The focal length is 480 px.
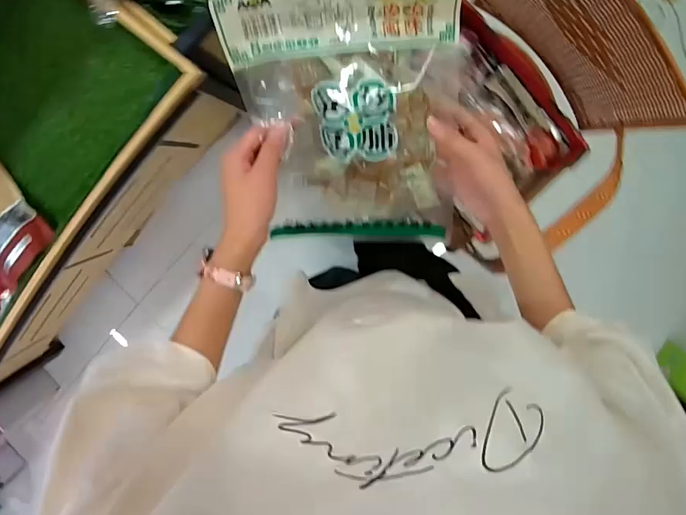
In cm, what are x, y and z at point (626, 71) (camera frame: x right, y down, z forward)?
(47.6, -30.5, 63.4)

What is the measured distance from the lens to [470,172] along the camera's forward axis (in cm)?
44.9

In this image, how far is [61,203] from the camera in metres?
0.786

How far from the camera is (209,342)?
1.420 feet

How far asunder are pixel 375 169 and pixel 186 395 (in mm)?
283

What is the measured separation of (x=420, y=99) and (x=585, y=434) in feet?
1.055

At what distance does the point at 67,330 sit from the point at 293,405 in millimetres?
1573

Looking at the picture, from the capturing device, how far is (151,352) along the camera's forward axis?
0.406m

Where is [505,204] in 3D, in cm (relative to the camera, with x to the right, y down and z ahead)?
(15.9, -5.2, 44.2)

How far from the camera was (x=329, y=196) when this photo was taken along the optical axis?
0.510m

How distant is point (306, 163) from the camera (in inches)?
19.09

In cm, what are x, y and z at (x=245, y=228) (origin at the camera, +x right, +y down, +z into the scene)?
(-9.1, -2.7, 43.7)

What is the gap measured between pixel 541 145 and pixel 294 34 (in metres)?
0.691

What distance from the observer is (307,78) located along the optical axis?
0.428 m

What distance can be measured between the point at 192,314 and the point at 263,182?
0.458 ft

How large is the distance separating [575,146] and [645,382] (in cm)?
67.5

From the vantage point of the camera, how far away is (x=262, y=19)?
1.255 feet

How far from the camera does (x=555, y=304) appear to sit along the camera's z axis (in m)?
0.431
